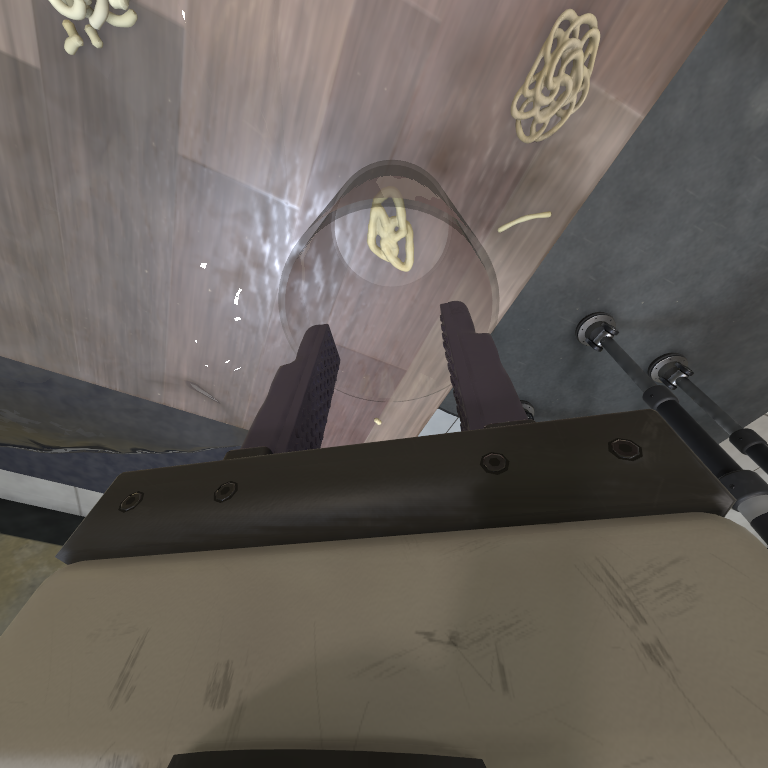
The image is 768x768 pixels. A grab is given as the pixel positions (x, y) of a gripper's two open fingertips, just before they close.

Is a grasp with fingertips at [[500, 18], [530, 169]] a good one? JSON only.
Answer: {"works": false, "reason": "slips"}

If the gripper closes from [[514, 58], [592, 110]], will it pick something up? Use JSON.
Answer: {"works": true}

